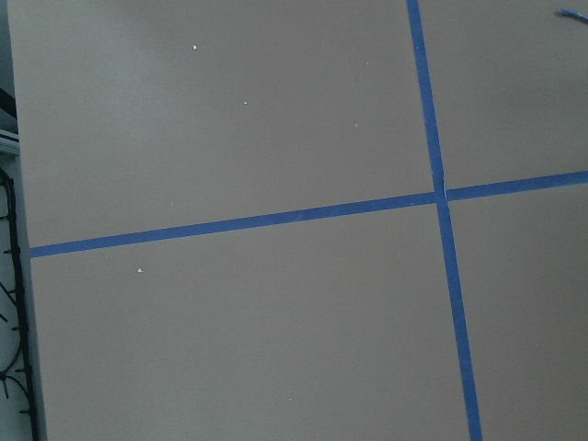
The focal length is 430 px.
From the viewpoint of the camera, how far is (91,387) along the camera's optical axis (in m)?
0.410

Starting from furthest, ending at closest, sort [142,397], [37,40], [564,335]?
[37,40] > [142,397] > [564,335]

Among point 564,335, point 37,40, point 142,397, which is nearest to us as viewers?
point 564,335

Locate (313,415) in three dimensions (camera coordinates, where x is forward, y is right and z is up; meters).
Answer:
(0.377, 0.017, -0.171)

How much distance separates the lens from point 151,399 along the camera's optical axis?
0.400 meters

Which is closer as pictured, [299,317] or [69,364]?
[299,317]

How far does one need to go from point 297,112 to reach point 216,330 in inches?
8.38

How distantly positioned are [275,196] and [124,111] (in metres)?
0.171

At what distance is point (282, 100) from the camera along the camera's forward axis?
39.0 cm

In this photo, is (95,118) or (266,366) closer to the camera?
(266,366)

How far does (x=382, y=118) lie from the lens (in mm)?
377

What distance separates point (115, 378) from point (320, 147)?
0.958 ft

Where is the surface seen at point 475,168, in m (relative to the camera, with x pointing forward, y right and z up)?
(0.364, 0.155, 0.046)

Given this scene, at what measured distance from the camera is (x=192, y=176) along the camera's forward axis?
0.401 m

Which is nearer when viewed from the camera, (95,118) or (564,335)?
(564,335)

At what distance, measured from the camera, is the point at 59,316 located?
417 mm

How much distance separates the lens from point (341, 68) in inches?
15.10

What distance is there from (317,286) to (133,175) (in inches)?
8.06

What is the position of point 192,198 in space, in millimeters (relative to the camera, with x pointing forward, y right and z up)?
(401, -95, 22)

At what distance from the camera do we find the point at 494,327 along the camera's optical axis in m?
0.356

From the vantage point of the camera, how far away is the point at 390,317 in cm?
36.9

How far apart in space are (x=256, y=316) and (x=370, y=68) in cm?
24.5

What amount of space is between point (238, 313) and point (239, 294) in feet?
0.058
